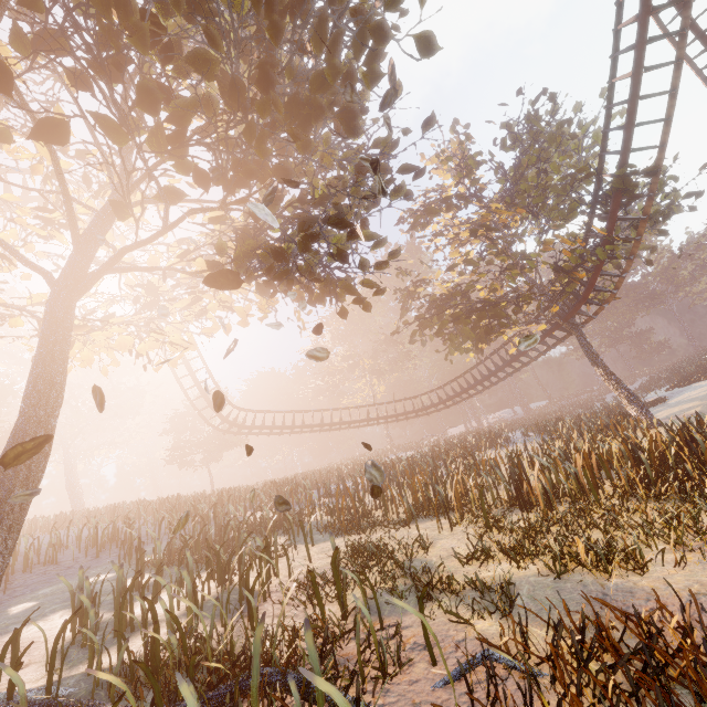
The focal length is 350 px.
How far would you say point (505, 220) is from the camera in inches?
622

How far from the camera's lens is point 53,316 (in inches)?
209

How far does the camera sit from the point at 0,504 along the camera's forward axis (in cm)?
410

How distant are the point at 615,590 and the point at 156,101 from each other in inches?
312

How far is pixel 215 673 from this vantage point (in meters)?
3.79

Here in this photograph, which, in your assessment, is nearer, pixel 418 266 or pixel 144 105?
pixel 144 105

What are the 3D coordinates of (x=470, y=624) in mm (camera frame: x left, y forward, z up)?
(-1334, 4047, -3105)

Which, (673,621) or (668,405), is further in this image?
(668,405)

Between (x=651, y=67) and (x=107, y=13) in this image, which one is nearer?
(x=107, y=13)

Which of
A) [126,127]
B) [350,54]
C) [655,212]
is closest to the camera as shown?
[126,127]

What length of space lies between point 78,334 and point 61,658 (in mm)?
6121

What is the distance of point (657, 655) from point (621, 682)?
37cm

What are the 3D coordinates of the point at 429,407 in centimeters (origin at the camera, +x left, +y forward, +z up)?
(-706, 3300, -500)

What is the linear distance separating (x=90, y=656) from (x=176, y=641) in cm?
203

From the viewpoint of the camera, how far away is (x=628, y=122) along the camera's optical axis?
1403cm

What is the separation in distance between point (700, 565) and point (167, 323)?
11137mm

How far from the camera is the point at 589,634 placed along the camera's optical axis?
3.52 m

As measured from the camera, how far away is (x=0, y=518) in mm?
4047

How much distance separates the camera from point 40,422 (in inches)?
184

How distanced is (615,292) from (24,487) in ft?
73.6

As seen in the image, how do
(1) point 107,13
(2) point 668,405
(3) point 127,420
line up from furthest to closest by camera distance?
(3) point 127,420, (2) point 668,405, (1) point 107,13

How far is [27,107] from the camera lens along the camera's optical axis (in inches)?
187

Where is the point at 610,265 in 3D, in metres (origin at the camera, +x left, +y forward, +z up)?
(-16.96, 23.34, 5.80)
